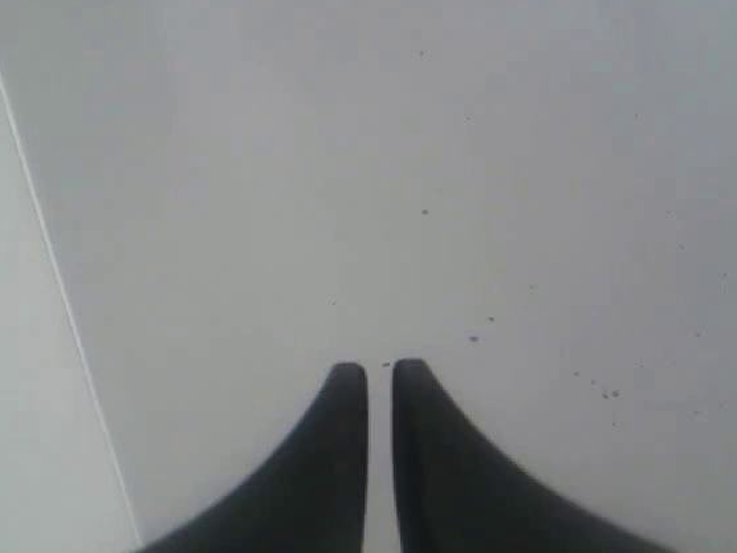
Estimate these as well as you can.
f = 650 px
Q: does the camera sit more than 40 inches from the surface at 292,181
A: No
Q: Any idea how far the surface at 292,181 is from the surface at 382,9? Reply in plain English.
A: The distance from the surface at 292,181 to the surface at 382,9 is 7.4 inches.
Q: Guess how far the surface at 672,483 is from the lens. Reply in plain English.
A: The camera is separated from the surface at 672,483 by 24.3 inches.
